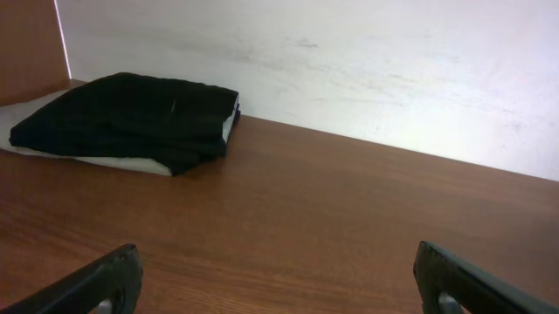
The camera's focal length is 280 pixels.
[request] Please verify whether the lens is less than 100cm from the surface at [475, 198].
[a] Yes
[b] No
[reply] a
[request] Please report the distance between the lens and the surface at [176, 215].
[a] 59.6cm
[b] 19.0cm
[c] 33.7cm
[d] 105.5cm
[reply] c
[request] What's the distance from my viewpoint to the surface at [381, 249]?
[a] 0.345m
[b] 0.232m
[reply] a
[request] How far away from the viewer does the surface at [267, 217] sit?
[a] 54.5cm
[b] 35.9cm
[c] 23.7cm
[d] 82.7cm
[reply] b
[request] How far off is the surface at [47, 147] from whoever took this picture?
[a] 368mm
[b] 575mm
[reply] a
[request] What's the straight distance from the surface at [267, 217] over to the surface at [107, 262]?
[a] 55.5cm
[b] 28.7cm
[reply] b
